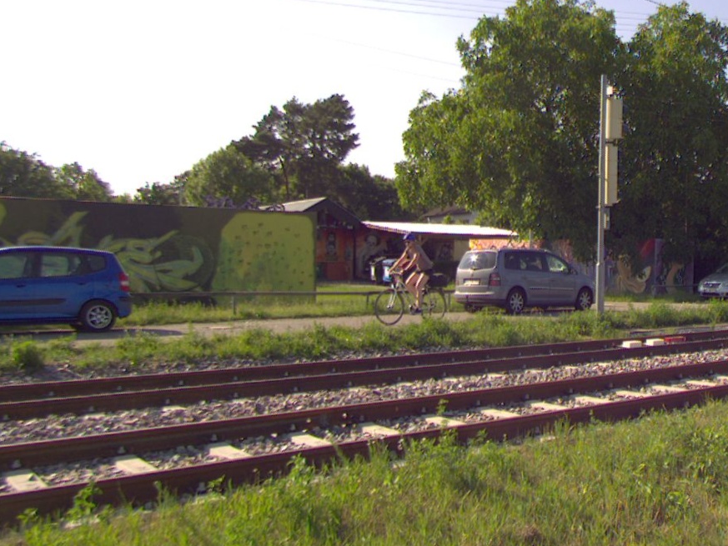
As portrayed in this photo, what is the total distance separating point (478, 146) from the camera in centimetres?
3354

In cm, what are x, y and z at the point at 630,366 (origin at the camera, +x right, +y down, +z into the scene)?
(341, 116, 1023)

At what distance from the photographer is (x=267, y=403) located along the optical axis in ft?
25.7

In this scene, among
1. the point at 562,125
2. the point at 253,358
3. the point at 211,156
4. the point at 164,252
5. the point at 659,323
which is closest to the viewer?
the point at 253,358

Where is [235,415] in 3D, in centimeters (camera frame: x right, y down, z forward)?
(-104, 116, 729)

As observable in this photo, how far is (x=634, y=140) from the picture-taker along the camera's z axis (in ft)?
110

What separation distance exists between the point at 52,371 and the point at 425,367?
441cm

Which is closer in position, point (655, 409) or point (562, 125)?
point (655, 409)

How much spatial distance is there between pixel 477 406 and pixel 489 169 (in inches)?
1011

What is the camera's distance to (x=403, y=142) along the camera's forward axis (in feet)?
137

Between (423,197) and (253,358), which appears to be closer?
(253,358)

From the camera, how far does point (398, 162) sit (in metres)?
38.9

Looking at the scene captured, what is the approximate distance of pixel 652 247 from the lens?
110ft

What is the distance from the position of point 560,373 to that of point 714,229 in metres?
28.5

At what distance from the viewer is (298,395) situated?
8318mm

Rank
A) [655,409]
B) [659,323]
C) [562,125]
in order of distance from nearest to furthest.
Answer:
[655,409]
[659,323]
[562,125]

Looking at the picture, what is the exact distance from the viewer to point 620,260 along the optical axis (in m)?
35.2

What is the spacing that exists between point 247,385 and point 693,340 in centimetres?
946

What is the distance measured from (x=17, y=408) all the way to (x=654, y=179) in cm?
2898

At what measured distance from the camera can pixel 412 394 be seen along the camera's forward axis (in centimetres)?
841

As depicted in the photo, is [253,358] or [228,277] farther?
[228,277]

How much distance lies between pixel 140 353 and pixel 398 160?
29.3 meters

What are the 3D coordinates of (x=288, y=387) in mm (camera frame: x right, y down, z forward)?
(-742, 1134, 8839)
